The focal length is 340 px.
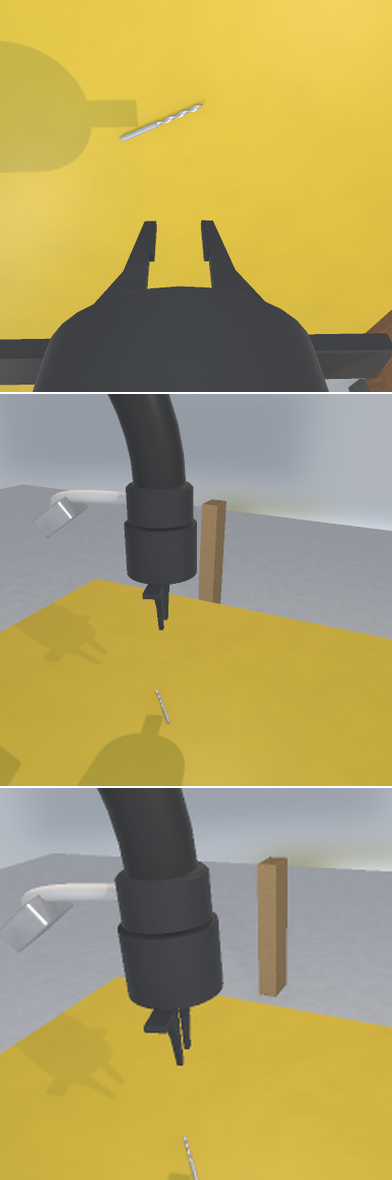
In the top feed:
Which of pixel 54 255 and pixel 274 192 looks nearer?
pixel 274 192

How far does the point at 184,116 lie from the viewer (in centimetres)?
24.1

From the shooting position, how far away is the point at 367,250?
340 mm

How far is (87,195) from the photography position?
0.279 m

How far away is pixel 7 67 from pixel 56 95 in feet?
0.108

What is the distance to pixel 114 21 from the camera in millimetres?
200

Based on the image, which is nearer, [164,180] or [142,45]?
[142,45]

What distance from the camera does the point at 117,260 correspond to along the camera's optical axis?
329 mm

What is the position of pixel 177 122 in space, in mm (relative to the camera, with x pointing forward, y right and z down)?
(243, -13, -53)

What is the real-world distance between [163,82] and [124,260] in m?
0.182

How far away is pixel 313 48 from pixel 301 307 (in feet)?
0.953

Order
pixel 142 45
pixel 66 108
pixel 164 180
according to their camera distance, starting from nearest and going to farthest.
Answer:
pixel 142 45
pixel 66 108
pixel 164 180

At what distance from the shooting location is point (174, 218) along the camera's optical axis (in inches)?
11.81

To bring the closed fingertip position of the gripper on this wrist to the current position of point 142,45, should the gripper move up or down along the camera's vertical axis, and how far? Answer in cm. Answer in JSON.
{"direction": "up", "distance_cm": 10.8}

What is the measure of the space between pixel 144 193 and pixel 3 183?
0.375ft

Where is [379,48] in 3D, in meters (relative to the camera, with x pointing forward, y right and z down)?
(0.220, 0.118, -0.095)

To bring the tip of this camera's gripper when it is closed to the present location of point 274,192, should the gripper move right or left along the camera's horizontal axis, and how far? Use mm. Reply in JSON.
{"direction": "right", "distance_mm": 75}

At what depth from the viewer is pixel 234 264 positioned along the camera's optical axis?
0.343 metres

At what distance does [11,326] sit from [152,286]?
185 millimetres

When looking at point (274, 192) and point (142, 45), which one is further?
point (274, 192)

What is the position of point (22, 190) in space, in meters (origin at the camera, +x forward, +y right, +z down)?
(0.271, -0.143, -0.005)

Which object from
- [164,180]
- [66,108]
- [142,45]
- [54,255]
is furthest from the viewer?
[54,255]

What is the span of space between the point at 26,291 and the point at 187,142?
24.7 centimetres

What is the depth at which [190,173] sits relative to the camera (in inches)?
10.68

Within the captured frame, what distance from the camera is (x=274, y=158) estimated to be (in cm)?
26.7

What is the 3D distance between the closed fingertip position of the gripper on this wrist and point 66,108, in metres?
0.136

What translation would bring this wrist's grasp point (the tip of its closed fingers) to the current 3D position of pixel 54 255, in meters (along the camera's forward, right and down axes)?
(0.167, -0.130, 0.045)
